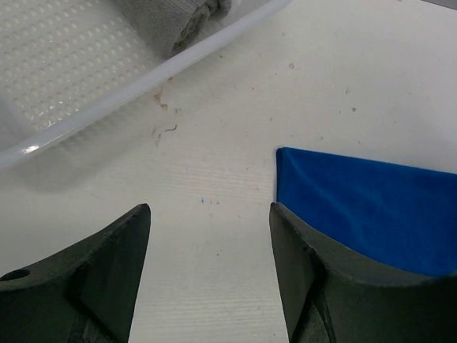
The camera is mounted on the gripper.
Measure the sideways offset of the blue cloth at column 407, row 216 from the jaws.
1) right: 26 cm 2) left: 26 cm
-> 1
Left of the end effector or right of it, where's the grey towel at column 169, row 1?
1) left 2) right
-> 1
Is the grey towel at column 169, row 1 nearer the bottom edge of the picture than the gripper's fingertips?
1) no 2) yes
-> 1
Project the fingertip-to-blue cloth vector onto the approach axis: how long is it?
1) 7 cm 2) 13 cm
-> 2
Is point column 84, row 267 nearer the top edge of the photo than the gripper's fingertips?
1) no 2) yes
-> 1
